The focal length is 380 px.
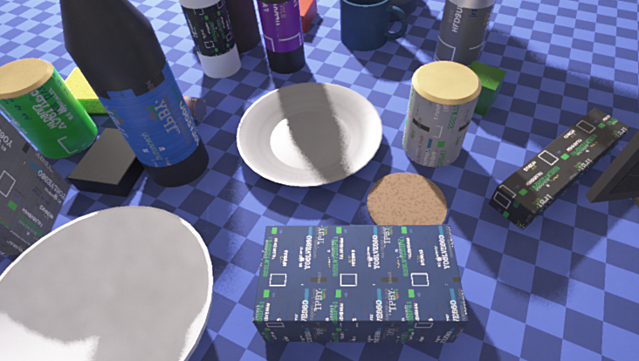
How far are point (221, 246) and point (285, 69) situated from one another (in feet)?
1.007

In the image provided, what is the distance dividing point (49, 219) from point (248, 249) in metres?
0.235

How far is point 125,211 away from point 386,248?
25.8 centimetres

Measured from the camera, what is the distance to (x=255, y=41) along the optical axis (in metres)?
0.655

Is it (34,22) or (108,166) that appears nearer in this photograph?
(108,166)

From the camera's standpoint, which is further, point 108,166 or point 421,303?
point 108,166

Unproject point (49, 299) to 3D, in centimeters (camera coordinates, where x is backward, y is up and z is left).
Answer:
(-37.8, -11.3, 25.5)

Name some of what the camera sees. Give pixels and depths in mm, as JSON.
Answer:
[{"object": "bowl", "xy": [96, 304], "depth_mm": 392}, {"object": "mug", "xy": [367, 19], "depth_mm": 591}, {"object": "box", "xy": [360, 284], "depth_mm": 327}]

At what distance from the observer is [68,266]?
39.0 cm

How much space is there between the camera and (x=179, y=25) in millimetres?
716

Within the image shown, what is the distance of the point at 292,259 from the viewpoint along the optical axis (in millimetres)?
346

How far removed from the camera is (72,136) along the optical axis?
1.659 feet

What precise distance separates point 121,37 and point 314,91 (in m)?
0.272

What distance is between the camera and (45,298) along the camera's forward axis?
0.376m

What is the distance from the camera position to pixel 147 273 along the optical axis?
407 mm

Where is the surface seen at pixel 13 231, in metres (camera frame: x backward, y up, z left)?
(-0.402, -0.051, 0.308)

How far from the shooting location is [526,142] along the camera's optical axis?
0.492m

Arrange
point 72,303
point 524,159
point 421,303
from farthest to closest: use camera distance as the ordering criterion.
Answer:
point 524,159, point 72,303, point 421,303
